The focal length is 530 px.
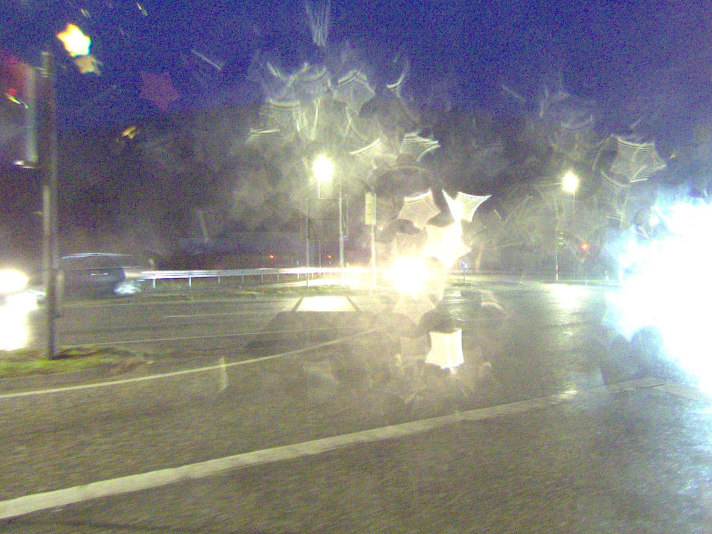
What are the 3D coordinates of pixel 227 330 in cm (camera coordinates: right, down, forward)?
(-219, 105, 920)

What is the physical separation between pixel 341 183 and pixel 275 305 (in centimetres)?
821

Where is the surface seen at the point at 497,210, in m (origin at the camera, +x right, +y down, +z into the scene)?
(6.73, -2.58, 24.81)

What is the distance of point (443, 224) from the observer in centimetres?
2553

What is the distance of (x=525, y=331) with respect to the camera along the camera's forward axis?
363 inches

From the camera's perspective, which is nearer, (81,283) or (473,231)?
(81,283)

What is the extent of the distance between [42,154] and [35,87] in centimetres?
76

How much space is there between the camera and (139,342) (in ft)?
26.2

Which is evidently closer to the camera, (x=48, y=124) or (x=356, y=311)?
(x=48, y=124)

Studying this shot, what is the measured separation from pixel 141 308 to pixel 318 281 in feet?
28.4

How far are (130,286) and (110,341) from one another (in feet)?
34.7

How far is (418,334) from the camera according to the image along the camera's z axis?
9.04m

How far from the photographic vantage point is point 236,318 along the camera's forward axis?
35.1ft

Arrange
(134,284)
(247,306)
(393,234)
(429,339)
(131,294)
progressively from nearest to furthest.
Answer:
(429,339) < (247,306) < (131,294) < (134,284) < (393,234)

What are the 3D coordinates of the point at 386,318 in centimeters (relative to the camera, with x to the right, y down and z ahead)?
(66, 103, 1115)

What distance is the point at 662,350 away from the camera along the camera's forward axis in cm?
786

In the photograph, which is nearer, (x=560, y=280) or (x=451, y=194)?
(x=451, y=194)

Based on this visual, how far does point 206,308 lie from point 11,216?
51.0 feet

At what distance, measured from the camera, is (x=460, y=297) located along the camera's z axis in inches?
1002

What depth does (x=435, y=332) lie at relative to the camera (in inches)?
357

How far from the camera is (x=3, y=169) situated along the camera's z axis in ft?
21.2

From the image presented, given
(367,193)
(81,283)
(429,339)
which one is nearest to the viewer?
(429,339)

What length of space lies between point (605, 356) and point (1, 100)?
27.3ft
